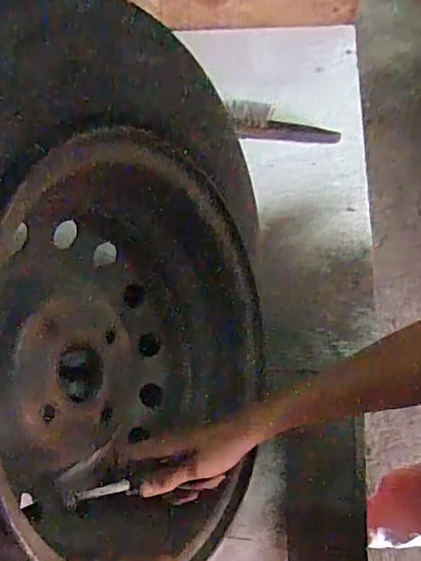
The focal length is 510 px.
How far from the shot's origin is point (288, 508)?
2.053ft

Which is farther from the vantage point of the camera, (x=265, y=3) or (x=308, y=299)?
(x=265, y=3)

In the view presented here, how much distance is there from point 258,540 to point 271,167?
0.568m

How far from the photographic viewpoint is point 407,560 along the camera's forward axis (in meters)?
1.162

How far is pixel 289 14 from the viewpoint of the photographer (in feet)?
3.200

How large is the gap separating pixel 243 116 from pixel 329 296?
0.313 meters

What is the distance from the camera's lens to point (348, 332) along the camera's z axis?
75.2 centimetres

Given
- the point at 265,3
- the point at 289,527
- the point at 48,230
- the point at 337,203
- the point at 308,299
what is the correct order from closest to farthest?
the point at 48,230 < the point at 289,527 < the point at 308,299 < the point at 337,203 < the point at 265,3

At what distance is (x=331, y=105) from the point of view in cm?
94.5

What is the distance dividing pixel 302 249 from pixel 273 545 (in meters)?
0.432

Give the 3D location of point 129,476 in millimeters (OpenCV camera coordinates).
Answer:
(-82, 199, 470)

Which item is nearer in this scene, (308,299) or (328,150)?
(308,299)

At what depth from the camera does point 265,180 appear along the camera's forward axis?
862mm

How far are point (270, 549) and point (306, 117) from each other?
2.200 feet

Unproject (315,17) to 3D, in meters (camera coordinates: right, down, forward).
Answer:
(0.162, -0.408, 0.985)

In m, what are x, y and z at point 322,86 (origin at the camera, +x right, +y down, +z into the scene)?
(0.176, -0.300, 0.969)

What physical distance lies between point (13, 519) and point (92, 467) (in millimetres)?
203

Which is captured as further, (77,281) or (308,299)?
(308,299)

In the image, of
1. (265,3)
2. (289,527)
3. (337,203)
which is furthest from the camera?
(265,3)

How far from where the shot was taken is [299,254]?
2.636ft

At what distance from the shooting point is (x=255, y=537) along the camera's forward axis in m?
0.606

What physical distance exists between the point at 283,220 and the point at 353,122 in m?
0.208

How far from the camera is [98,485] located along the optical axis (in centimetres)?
45.7
